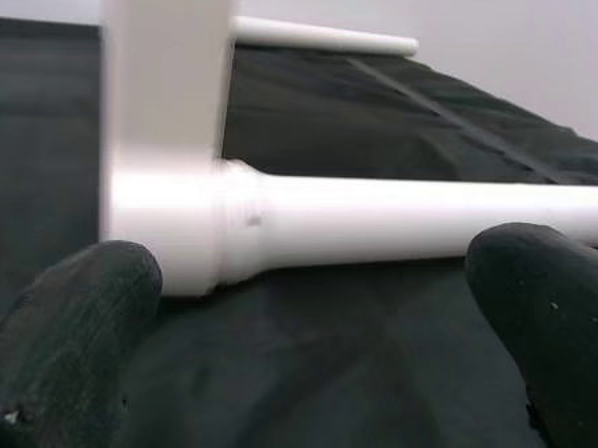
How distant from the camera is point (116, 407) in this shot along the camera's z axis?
76mm

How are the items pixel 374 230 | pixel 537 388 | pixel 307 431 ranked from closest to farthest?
pixel 537 388
pixel 307 431
pixel 374 230

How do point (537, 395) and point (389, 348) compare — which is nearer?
point (537, 395)

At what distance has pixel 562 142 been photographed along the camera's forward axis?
46.7cm

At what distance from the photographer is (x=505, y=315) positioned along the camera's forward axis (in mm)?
91

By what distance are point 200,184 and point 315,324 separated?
68 millimetres

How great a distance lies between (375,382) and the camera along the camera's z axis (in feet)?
0.62

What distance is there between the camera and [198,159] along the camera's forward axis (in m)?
0.19

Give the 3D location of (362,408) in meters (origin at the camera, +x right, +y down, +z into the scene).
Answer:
(0.020, 0.059, 0.178)

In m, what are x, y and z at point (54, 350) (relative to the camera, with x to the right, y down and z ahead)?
(-0.029, 0.015, 0.063)

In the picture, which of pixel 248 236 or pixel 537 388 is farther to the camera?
pixel 248 236

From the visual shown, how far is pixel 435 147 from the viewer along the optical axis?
0.41 m

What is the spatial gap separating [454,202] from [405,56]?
1.853 feet

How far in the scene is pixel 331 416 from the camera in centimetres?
17.3

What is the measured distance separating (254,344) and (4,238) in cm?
11.5

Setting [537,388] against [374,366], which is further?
[374,366]

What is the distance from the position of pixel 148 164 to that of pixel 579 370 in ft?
0.50

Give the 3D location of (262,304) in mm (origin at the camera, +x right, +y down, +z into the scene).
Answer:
(-15, 31, 211)

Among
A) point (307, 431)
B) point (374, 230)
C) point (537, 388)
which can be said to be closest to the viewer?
point (537, 388)

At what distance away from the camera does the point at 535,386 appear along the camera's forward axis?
0.08 metres

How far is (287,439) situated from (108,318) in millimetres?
105

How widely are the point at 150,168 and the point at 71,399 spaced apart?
0.439 ft

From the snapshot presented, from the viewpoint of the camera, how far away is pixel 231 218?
7.71 inches
